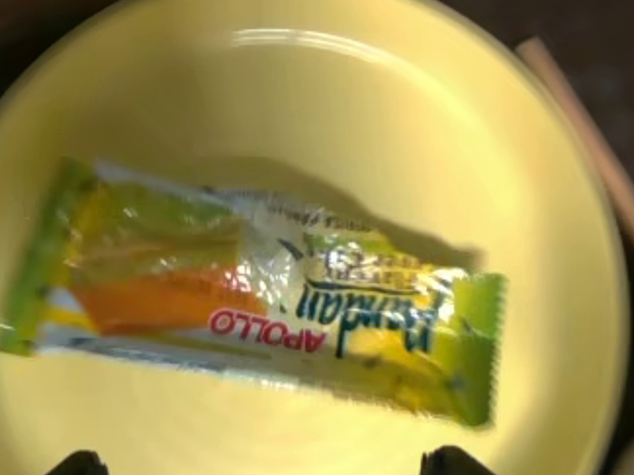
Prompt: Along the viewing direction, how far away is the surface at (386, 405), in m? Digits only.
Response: 0.177

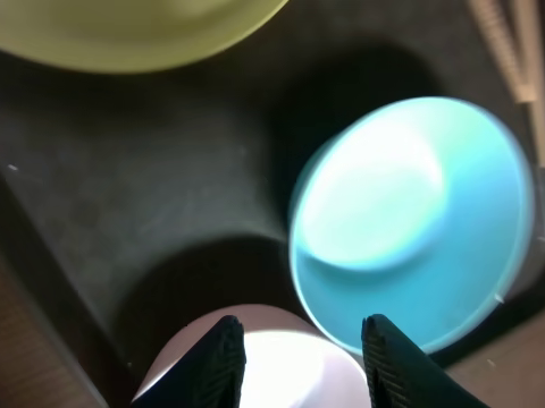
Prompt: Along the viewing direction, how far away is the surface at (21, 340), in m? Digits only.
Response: 0.177

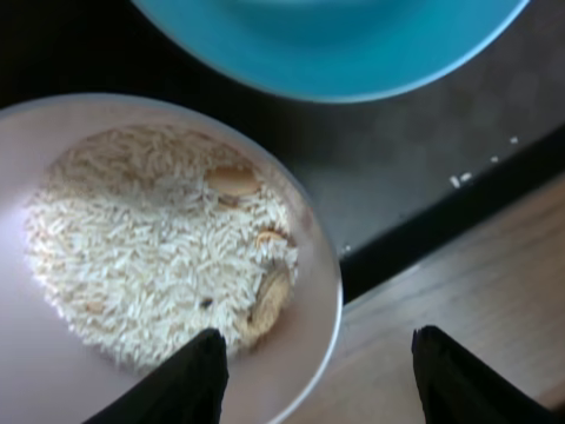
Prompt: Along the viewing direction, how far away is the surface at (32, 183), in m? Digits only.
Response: 0.120

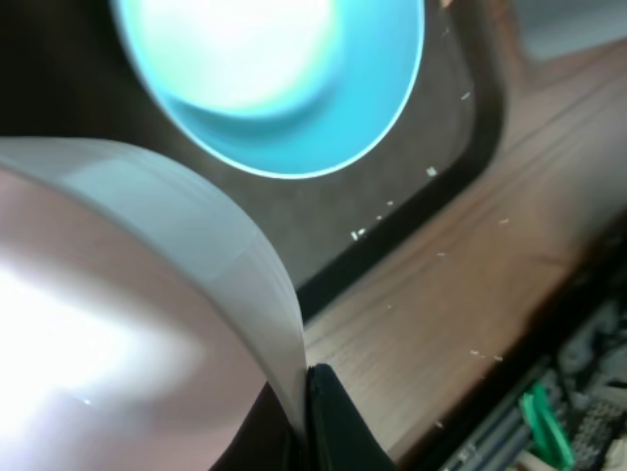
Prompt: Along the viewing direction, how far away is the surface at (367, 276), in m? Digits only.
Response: 0.233

